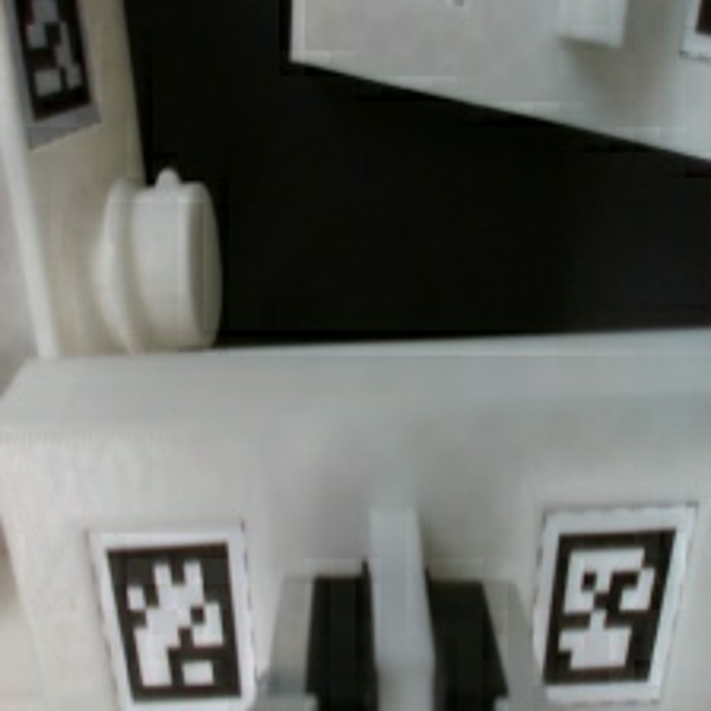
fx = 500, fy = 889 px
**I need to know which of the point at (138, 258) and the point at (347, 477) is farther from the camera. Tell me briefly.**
I think the point at (138, 258).

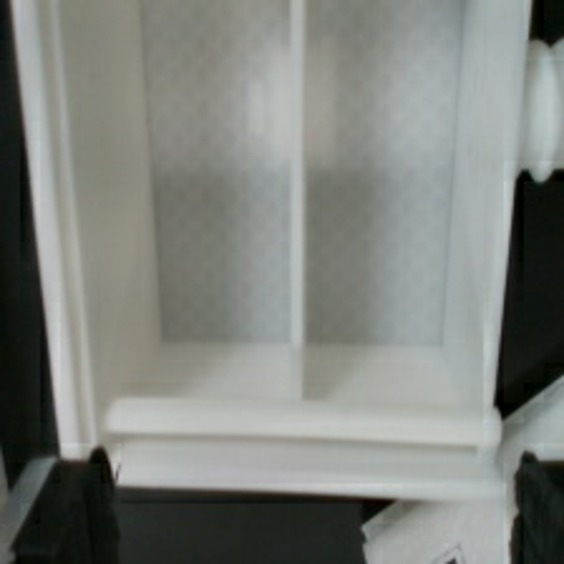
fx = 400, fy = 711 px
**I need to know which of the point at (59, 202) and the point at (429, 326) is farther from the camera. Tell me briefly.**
I think the point at (429, 326).

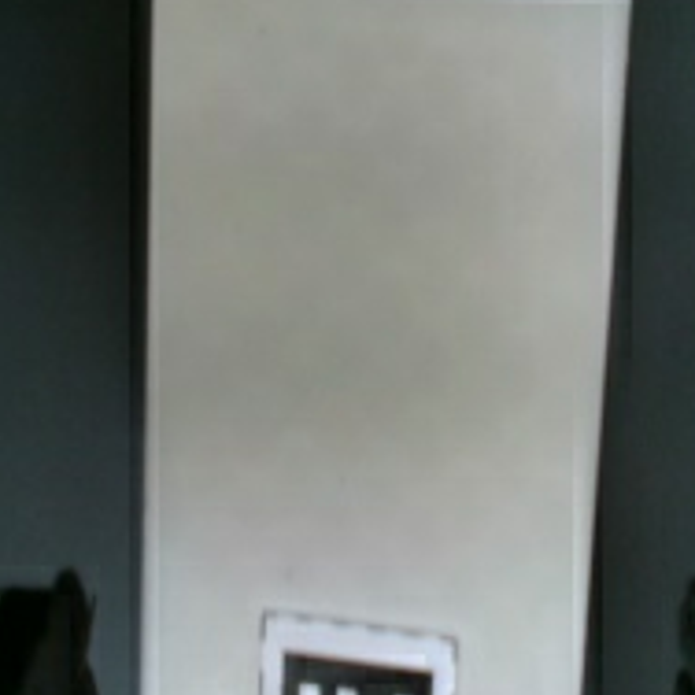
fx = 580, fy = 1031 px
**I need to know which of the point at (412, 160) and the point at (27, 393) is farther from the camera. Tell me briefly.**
I think the point at (27, 393).

